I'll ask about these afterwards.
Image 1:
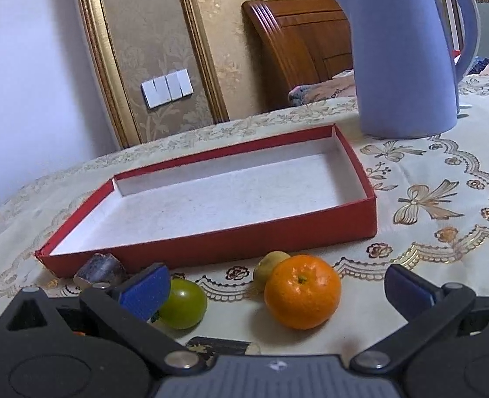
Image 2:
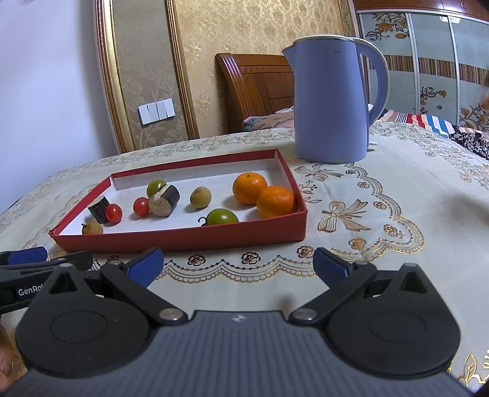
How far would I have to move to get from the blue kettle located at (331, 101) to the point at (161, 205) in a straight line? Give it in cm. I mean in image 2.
31.9
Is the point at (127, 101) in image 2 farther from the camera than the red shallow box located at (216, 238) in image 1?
Yes
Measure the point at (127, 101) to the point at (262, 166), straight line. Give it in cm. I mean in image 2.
81.9
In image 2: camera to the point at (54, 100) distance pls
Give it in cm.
70.8
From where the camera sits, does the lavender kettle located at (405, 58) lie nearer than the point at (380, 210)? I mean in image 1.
No
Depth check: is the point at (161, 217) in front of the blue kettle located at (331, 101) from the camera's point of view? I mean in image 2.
Yes
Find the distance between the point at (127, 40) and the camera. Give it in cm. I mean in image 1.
93.6
